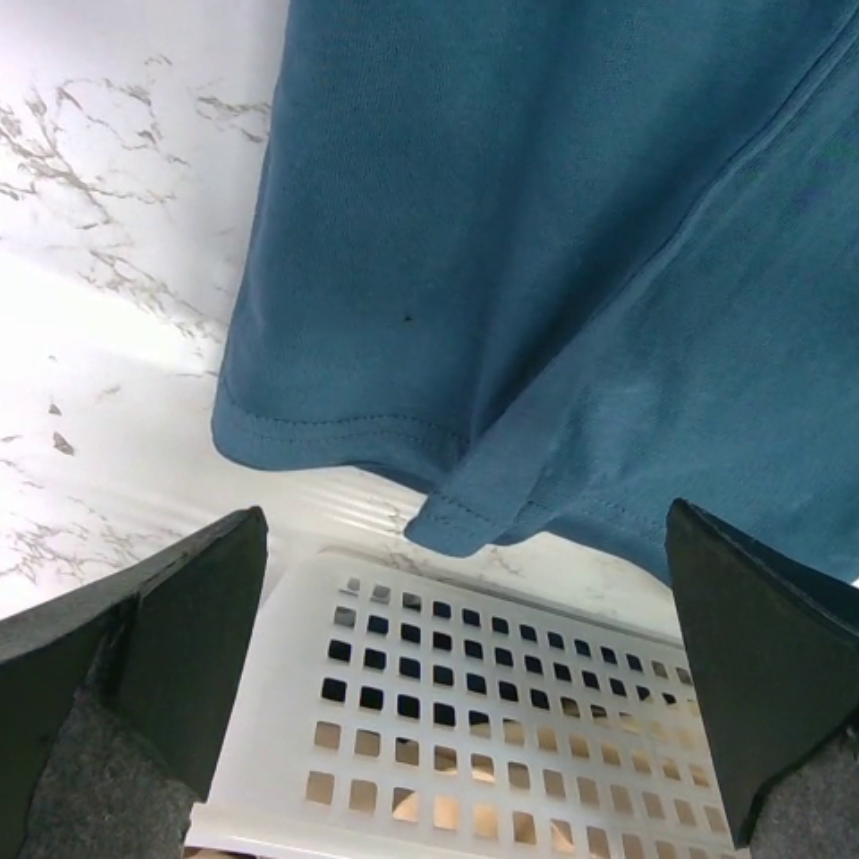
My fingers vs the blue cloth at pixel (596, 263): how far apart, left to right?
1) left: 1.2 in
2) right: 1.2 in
2)
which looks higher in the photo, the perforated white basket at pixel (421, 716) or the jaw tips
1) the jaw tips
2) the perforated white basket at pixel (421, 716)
1)
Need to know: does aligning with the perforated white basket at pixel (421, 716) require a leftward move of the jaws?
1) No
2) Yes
2)
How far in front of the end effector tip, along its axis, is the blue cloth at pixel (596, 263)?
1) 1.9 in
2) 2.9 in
1)
